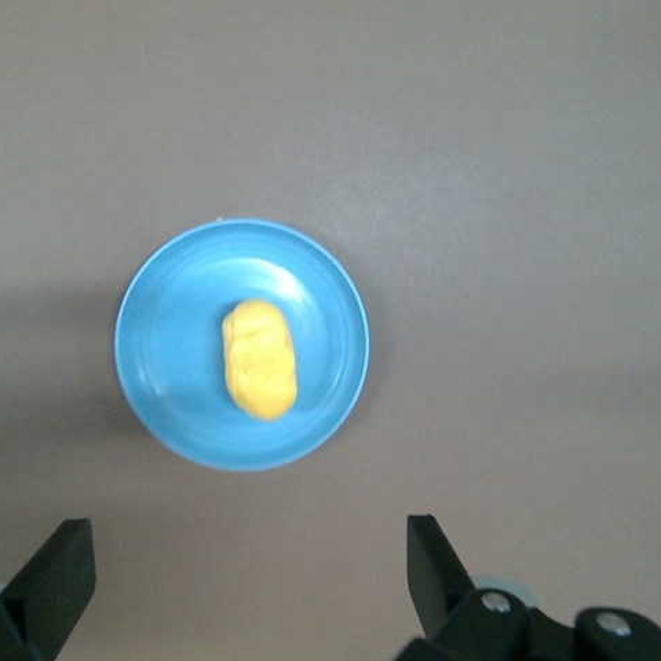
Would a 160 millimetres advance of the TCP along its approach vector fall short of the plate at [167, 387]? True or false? True.
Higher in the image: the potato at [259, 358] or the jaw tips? The potato at [259, 358].
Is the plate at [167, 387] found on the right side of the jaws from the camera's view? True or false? False.
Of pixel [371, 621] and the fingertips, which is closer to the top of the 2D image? The fingertips.
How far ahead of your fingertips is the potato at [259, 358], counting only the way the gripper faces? 22.2 centimetres.
